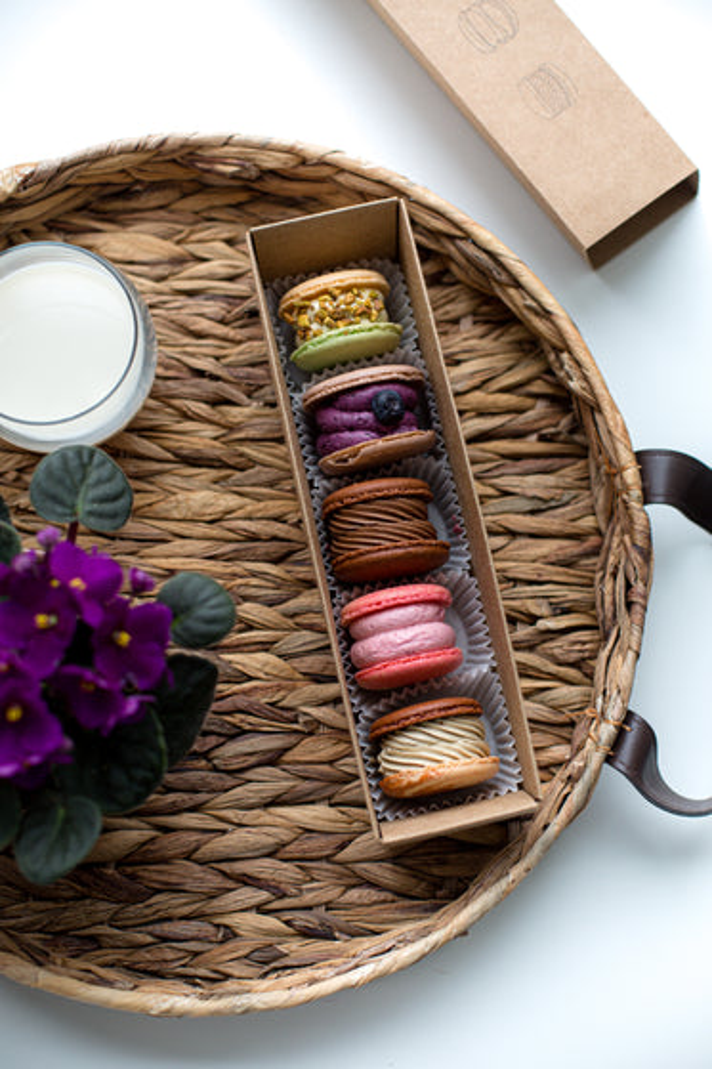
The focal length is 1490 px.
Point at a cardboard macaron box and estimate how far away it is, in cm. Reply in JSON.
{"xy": [392, 524], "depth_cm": 56.8}
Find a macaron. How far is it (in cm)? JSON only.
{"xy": [367, 419], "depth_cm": 57.5}
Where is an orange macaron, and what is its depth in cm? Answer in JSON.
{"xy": [434, 747], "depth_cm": 55.1}
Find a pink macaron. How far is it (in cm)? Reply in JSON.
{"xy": [401, 636], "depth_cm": 55.6}
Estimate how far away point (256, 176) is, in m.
0.593
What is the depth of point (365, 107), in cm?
64.7
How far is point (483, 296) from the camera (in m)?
0.602
